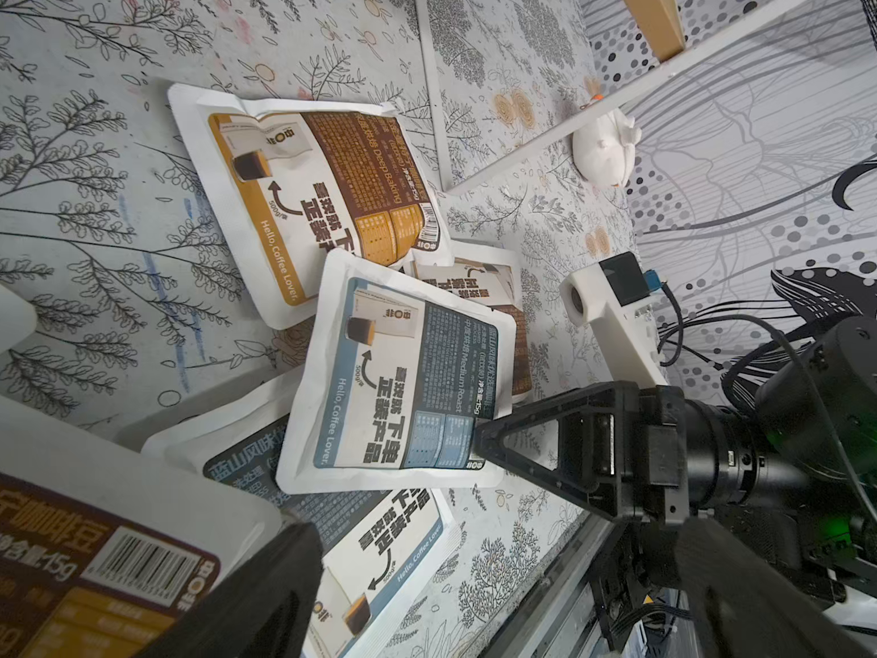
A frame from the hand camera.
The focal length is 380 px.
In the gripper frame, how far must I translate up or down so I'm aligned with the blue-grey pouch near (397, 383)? You'd move 0.9 in down.
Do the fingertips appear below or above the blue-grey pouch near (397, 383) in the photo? The fingertips appear below the blue-grey pouch near (397, 383) in the photo.
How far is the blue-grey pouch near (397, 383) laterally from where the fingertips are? Around 1.8 in left.
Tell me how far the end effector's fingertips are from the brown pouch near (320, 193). 6.1 in away.
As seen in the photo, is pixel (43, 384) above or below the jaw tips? In the photo, pixel (43, 384) is above the jaw tips.
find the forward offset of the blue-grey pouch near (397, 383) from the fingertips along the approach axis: The blue-grey pouch near (397, 383) is 3.6 in ahead.
